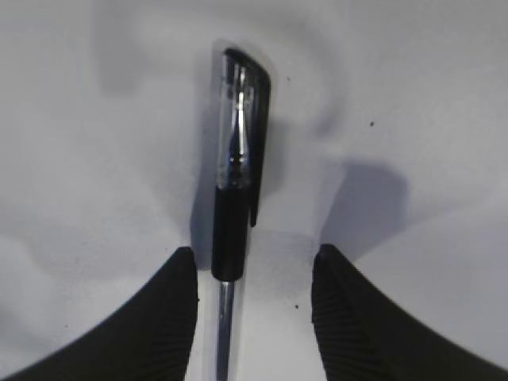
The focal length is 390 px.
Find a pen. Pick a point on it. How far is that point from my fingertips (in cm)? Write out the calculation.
Where the fingertips would meet: pixel (251, 256), depth ≈ 12.1 cm
Pen: pixel (246, 86), depth ≈ 10.1 cm
Forward = object depth - fingertip depth = 10.1 - 12.1 = -2.0 cm
Right of the fingertips ≈ -0.1 cm
Down from the fingertips ≈ -4.8 cm
Straight-line distance = √(forward² + right² + down²) = √((-2.0)² + (-0.1)² + (-4.8)²) = 5.2 cm
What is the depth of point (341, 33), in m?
0.102
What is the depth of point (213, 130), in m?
0.113
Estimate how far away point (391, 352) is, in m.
0.066
